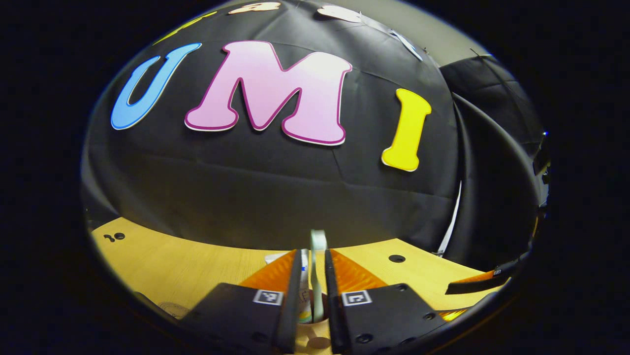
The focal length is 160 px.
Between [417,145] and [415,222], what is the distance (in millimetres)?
324

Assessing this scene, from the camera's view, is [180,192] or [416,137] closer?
[180,192]

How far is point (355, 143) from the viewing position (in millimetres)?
370

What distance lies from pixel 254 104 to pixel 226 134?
0.093 m

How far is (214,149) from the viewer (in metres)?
0.273

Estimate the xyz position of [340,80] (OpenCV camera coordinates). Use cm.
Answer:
(6.8, -29.6, 32.3)

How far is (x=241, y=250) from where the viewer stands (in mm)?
349

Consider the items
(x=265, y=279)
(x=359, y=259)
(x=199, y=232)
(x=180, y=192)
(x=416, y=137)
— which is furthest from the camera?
(x=416, y=137)

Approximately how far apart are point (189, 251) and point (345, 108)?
57.1 cm

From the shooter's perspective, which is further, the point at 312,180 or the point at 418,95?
the point at 418,95

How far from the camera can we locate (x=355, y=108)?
35.3 cm

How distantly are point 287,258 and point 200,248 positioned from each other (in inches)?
13.95

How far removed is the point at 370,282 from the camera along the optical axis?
7.1 cm

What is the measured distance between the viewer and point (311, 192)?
360 millimetres

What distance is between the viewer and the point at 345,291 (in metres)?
0.065

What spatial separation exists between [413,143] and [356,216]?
31.8cm

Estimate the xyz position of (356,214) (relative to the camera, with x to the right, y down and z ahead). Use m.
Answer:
(0.114, 0.102, 0.410)

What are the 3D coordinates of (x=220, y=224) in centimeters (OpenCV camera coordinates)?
(-22.3, 11.6, 31.4)

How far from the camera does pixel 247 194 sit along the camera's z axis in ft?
1.048

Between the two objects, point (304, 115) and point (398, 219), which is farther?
point (398, 219)

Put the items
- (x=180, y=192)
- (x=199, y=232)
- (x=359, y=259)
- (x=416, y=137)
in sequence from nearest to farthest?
(x=180, y=192) < (x=199, y=232) < (x=359, y=259) < (x=416, y=137)

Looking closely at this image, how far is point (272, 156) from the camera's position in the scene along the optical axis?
0.319m

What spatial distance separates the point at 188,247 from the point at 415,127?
2.576ft
